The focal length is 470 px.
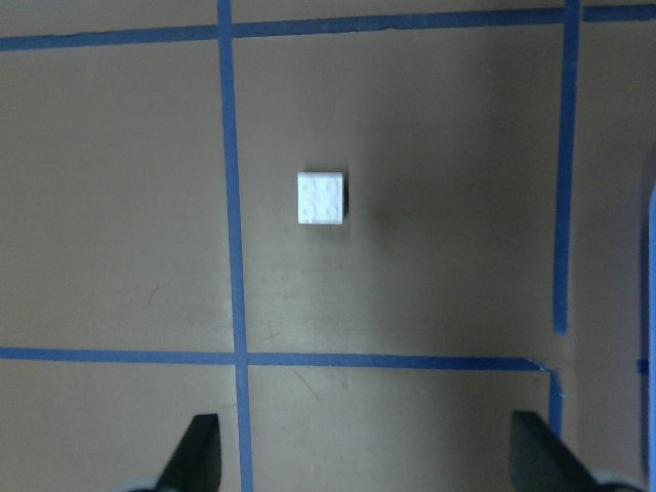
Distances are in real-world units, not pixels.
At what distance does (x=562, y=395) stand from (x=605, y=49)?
225 mm

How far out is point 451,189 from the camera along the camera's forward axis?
1.023 ft

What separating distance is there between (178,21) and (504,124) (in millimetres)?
227

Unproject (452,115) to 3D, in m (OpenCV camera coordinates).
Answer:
(0.077, -0.083, 0.304)

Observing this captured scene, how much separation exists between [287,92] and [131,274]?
16.8 centimetres

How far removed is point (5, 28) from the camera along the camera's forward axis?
0.333 meters

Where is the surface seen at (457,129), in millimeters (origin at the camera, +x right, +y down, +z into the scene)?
(81, -75, 305)

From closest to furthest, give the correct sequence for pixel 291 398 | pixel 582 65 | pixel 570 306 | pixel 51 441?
pixel 582 65, pixel 570 306, pixel 291 398, pixel 51 441

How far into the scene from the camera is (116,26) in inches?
12.79

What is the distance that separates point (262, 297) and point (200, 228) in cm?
6.5

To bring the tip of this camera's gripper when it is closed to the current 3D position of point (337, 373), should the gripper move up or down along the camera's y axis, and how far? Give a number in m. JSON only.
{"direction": "down", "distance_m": 0.032}

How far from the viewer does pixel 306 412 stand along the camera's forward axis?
0.340 meters

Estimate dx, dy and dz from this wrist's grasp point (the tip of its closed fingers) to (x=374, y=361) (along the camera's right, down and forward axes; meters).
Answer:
(0.018, 0.023, 0.171)

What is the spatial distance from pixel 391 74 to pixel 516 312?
17.7cm

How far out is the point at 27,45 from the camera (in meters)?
0.333

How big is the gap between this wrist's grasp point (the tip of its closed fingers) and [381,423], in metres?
0.189

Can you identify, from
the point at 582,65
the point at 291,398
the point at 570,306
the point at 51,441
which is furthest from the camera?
the point at 51,441

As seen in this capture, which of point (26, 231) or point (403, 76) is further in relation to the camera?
point (26, 231)

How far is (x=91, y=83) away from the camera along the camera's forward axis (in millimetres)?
328

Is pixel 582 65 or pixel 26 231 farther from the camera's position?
pixel 26 231

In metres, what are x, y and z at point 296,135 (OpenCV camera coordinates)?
(-0.024, -0.073, 0.314)

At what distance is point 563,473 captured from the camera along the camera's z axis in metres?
0.113

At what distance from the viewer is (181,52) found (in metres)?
0.320

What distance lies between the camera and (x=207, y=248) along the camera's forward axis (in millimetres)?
332

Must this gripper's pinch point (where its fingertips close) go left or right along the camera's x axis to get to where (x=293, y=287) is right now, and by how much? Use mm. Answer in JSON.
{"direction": "left", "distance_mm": 39}

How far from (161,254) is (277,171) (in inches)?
4.00
